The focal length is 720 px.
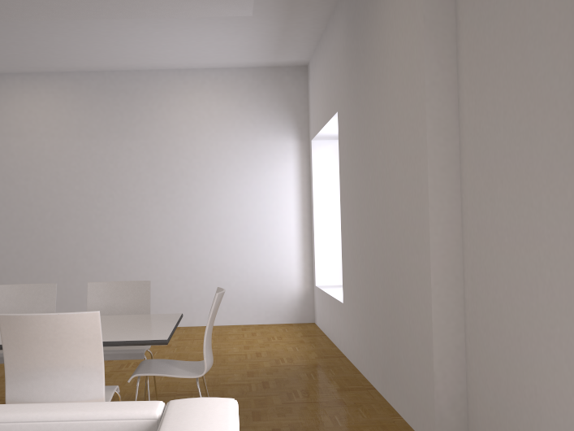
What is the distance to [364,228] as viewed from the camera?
6067 mm

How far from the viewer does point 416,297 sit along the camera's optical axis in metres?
4.44

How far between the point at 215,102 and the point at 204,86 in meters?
0.27

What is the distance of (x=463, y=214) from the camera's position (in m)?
4.07

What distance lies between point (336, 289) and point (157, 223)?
103 inches

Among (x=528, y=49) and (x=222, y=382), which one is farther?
(x=222, y=382)

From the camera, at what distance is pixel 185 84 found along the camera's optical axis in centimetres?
976

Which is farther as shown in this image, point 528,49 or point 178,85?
point 178,85

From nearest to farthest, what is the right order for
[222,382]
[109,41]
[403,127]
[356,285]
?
1. [403,127]
2. [222,382]
3. [356,285]
4. [109,41]

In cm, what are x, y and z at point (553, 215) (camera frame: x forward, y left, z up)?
(298, -107, 0)

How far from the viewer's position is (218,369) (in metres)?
6.63

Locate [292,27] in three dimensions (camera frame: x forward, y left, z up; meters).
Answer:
(7.98, -0.06, 2.07)

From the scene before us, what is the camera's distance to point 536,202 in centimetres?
313

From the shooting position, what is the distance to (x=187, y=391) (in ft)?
18.8

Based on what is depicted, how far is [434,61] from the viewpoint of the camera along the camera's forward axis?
4127 mm

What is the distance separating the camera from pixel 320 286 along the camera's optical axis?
31.0 feet

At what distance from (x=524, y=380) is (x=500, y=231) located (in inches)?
27.9

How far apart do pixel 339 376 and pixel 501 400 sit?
9.02ft

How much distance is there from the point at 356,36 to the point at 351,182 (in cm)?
129

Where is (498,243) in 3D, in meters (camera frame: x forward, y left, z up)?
(3.58, -1.02, -0.14)

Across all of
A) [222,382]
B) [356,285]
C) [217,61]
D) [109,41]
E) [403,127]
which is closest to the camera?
[403,127]

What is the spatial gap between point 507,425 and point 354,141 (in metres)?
3.38
